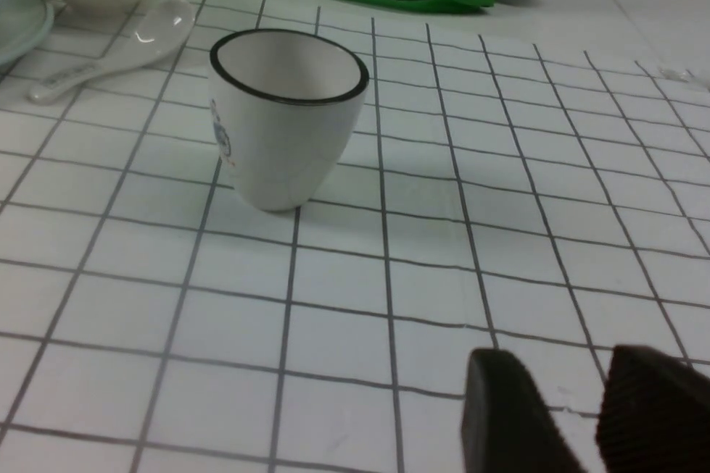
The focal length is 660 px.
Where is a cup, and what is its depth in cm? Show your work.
Location: (286, 77)
Opposite edges: (289, 30), (289, 208)
Size in the image = 208 - 30 = 178 px
Physical size: about 9.3 cm
Depth = focal length * physical size / size in the image = 660 * 9.3 / 178 = 34.5 cm
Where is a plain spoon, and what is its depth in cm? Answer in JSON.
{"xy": [167, 24], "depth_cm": 45.3}
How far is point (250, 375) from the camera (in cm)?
26.9
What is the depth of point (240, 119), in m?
0.302
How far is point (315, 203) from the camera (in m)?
0.362
